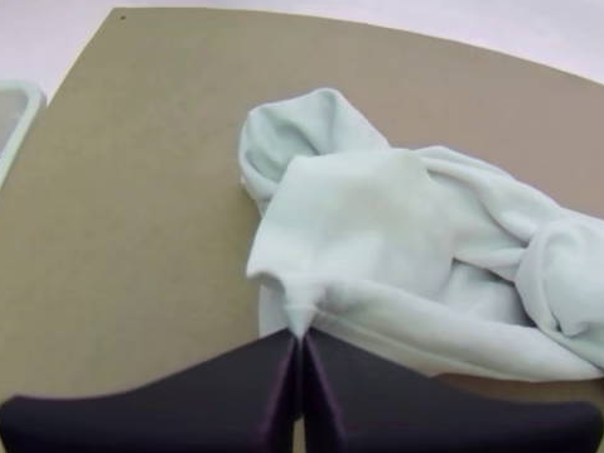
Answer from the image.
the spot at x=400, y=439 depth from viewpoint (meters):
0.039
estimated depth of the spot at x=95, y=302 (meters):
0.264
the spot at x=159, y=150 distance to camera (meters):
0.335
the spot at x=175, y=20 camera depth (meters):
0.438
